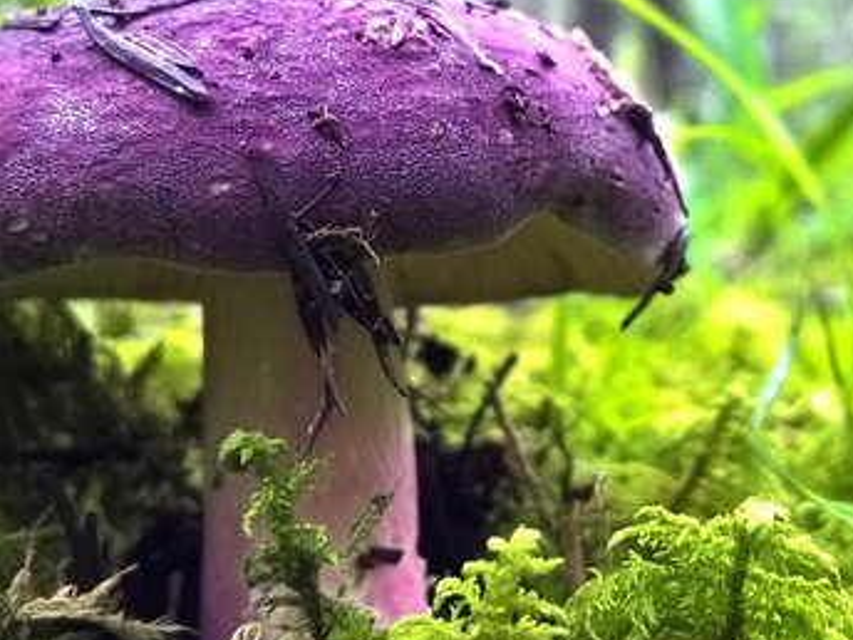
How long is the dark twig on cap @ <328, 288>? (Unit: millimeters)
about 33 mm
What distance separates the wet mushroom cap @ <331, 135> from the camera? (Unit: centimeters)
about 22.2 cm
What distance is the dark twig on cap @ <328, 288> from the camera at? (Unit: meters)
about 0.220 m
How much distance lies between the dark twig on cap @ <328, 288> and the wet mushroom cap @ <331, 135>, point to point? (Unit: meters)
about 0.019 m
